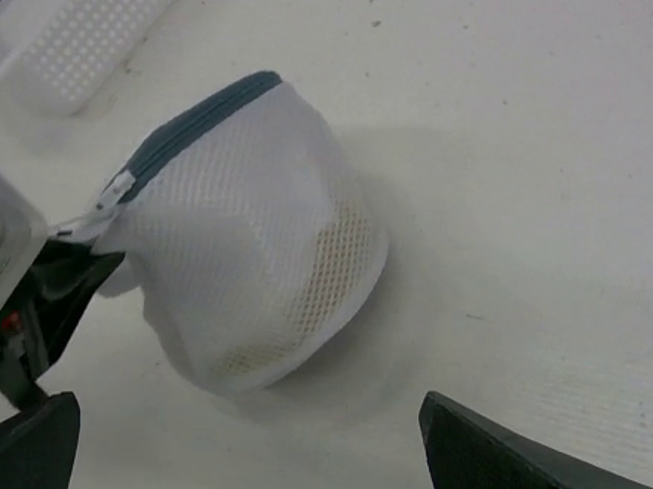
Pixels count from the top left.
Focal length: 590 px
**would 0.07 m of forward travel leave the gripper short of the bag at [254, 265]
True or false?**
True.

**Relative to my fingertips, how far to the side is the bag (metres)?**
Estimate: 0.007 m to the right.

